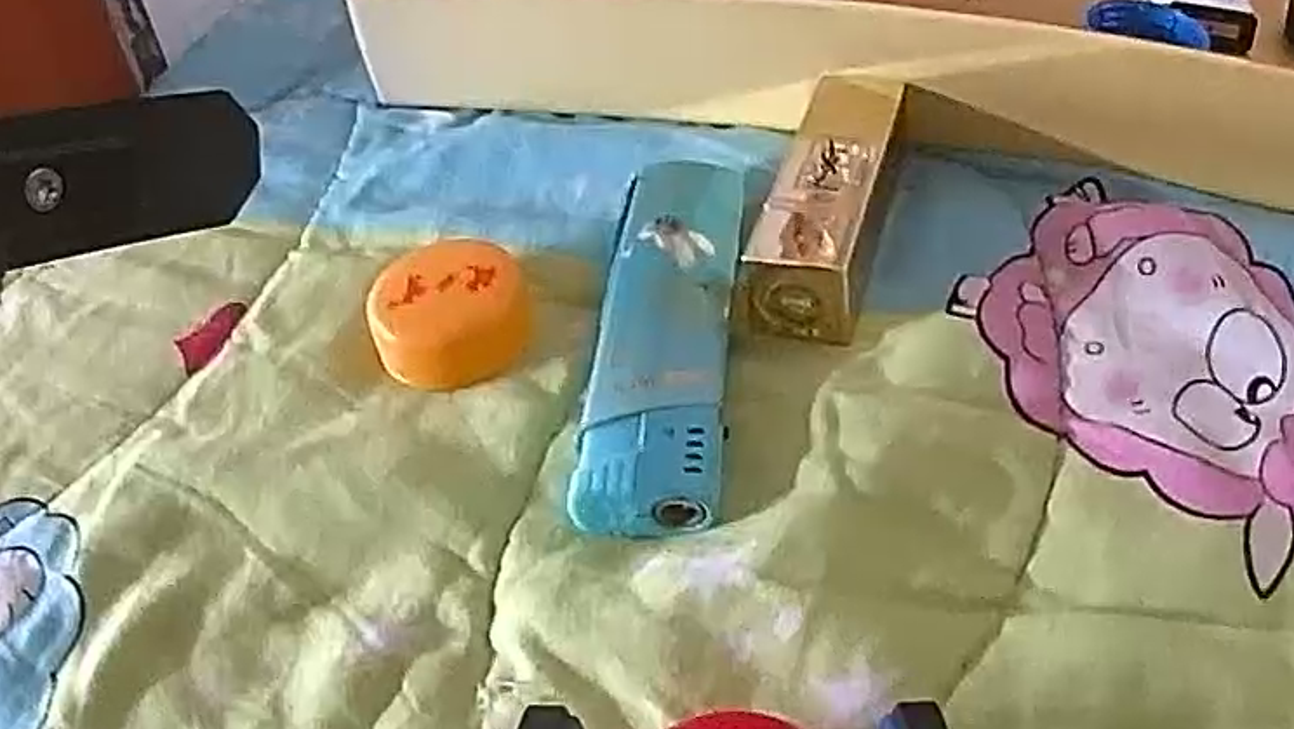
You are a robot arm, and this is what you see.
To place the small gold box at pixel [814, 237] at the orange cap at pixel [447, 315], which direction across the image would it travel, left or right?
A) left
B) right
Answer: A
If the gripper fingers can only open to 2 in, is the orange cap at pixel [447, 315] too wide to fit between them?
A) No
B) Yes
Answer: A
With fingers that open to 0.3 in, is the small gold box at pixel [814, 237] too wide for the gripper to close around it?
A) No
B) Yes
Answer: B
